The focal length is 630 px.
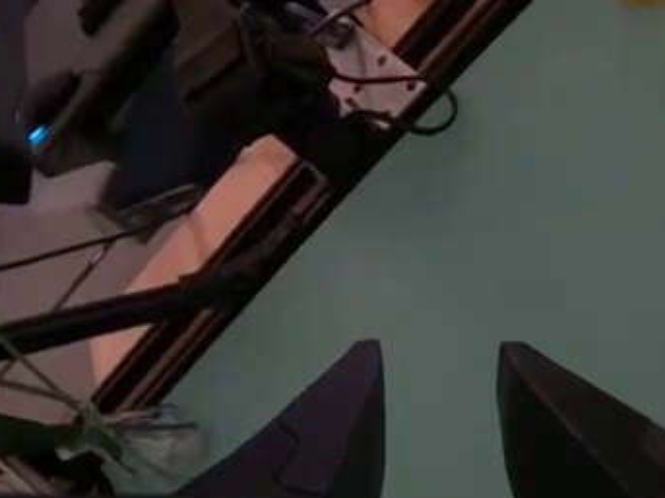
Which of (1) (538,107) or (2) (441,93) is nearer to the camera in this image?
(1) (538,107)

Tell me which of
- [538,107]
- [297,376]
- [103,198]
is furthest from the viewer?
[103,198]

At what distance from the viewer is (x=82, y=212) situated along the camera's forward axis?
4.497 ft

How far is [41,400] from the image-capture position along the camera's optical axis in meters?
0.473

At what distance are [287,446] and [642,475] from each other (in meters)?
0.036

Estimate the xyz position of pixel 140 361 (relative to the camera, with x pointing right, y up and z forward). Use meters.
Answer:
(-0.176, -0.104, 0.598)

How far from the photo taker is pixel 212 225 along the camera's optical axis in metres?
0.635

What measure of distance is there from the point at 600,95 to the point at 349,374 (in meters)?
0.363

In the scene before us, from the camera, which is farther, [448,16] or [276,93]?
[448,16]

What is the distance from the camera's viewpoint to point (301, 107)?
17.86 inches

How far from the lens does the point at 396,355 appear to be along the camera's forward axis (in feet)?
1.353

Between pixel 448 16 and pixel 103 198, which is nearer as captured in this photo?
pixel 448 16

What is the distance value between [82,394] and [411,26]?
1.537ft

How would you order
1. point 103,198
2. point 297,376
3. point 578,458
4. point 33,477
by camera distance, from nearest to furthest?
1. point 578,458
2. point 297,376
3. point 33,477
4. point 103,198

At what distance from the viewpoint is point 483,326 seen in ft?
1.237

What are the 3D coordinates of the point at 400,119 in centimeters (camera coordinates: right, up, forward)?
(5.3, 10.1, 48.9)

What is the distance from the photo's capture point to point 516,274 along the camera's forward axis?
0.376 m

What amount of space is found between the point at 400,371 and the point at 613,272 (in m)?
0.146

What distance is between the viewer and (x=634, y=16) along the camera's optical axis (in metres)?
0.397

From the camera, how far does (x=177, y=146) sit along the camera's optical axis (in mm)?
1392

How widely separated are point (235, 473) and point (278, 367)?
427 millimetres

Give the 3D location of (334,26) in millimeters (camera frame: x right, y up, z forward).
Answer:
(3, 206, 587)

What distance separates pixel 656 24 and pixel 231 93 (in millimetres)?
274
